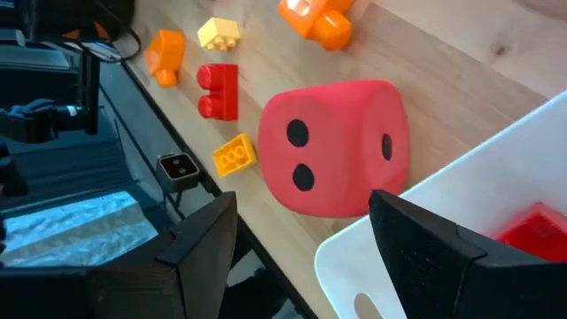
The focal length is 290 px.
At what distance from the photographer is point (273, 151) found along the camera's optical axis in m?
0.193

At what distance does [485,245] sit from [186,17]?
1.350 ft

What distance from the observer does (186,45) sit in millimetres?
388

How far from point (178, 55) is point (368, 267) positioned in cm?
35.7

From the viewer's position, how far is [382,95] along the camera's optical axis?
17.5cm

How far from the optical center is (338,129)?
15.9 centimetres

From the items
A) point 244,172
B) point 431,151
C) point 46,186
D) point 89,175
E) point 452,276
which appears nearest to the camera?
point 452,276

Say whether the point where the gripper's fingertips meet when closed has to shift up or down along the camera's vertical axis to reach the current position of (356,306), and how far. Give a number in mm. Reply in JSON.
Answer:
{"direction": "down", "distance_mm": 75}

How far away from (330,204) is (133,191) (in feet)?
10.235

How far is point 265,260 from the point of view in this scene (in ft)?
1.149

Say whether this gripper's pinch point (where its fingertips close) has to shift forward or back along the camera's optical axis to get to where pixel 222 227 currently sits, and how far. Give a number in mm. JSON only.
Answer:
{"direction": "back", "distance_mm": 23}

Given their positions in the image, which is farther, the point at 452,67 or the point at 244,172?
the point at 244,172

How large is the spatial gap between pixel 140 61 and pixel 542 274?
0.567 meters

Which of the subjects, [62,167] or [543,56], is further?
[62,167]

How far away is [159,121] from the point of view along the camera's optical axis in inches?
19.48

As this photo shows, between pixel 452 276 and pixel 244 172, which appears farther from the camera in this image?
pixel 244 172

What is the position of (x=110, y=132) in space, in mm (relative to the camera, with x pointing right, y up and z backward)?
(-1918, 290, -3177)

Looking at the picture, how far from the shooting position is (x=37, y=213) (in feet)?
7.639

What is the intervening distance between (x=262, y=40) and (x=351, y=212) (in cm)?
20.5

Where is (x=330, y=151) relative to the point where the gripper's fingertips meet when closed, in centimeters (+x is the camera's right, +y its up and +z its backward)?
(1.6, 2.3, -5.4)

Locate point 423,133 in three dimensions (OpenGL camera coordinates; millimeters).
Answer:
(99, 18, -203)

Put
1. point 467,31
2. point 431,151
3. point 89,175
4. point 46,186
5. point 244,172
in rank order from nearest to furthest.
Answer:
point 467,31 < point 431,151 < point 244,172 < point 46,186 < point 89,175

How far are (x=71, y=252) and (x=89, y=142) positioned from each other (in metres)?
1.423

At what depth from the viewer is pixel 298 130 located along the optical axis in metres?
0.177

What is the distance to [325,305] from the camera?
0.295 m

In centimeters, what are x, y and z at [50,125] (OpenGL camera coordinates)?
(-54.7, 7.8, -67.2)

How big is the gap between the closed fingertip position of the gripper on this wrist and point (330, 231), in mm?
178
